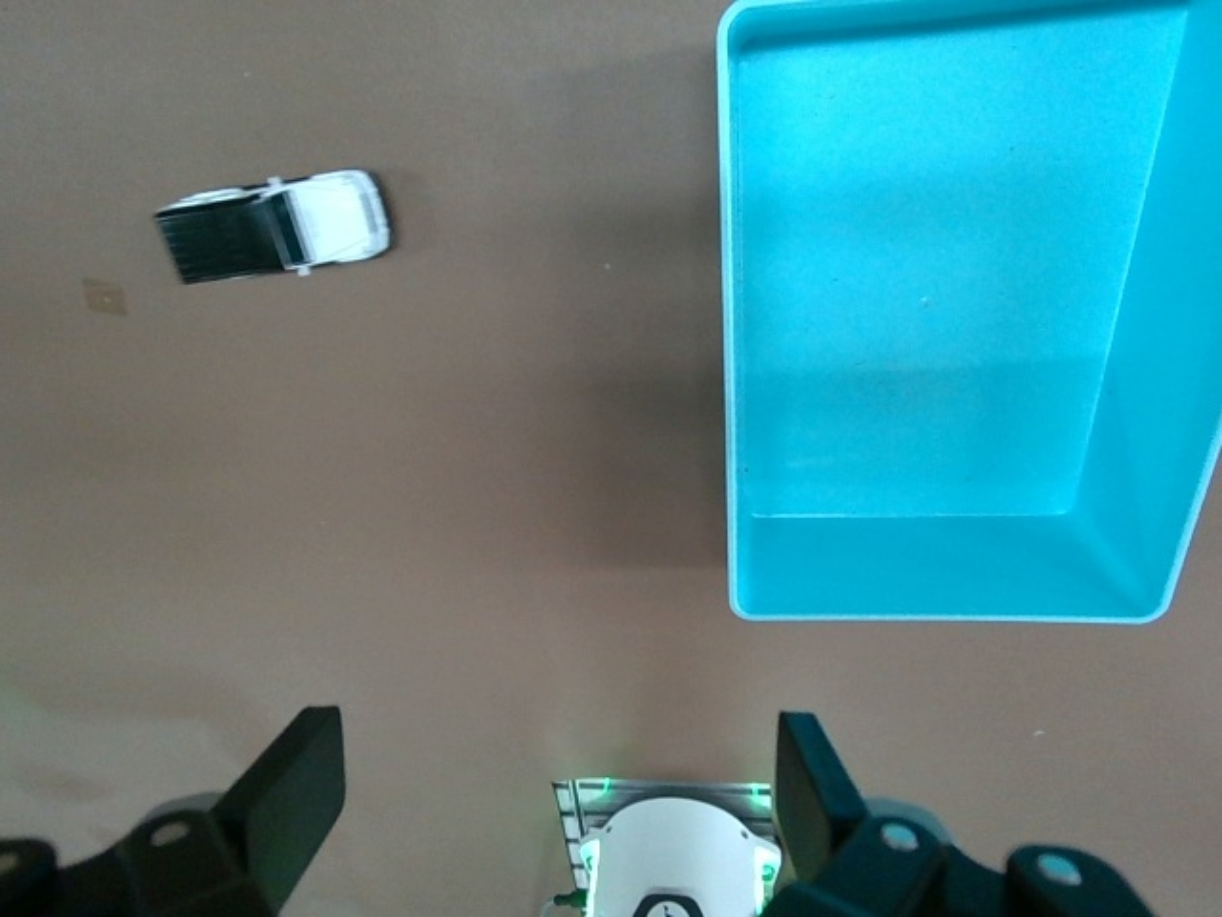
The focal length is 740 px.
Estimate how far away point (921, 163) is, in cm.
40.6
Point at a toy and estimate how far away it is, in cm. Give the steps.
Pixel: (277, 224)
Endpoints: (163, 240), (389, 214)
Span in pixels = sqrt((389 - 163)^2 + (240 - 214)^2) = 227 px
True span ≈ 14.4 cm
Depth = focal length * true span / span in pixels = 740 * 14.4 / 227 = 46.9 cm
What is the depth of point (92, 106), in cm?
45.1
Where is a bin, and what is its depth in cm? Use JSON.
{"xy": [919, 574], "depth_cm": 45.4}
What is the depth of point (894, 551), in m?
0.47
